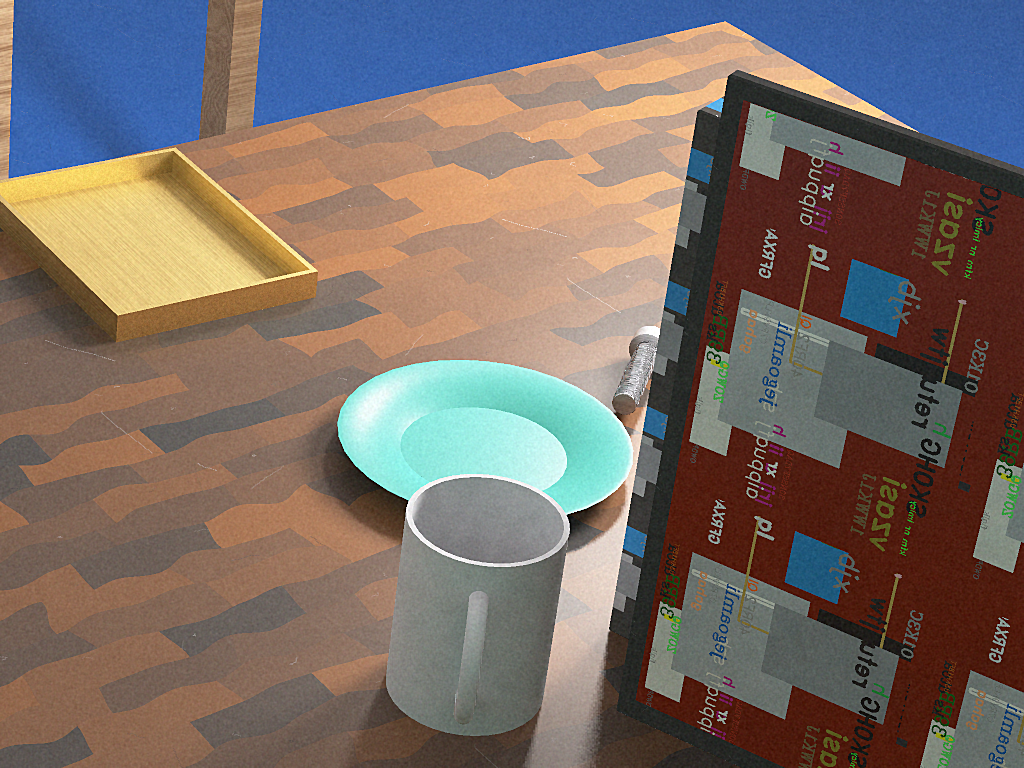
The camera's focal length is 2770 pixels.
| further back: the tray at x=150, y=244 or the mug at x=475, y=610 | The tray |
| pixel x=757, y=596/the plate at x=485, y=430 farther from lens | The plate at x=485, y=430 |
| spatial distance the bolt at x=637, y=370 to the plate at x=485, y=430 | 0.11 m |
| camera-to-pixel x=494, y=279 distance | 1.85 m |
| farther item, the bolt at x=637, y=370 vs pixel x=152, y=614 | The bolt at x=637, y=370 |
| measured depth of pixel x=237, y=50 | 3.41 m |
